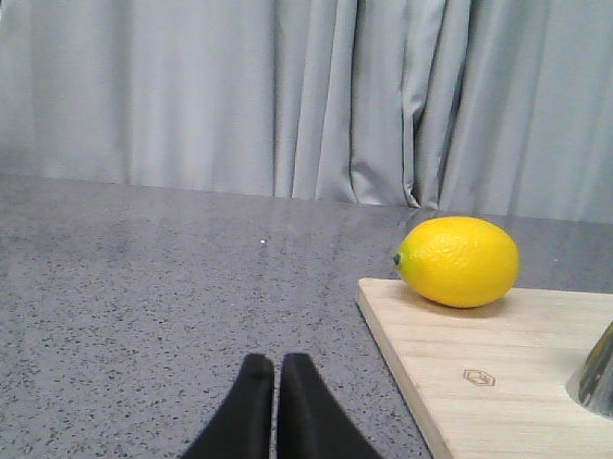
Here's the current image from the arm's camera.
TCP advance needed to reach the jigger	13.6 centimeters
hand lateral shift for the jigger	right by 16.7 centimeters
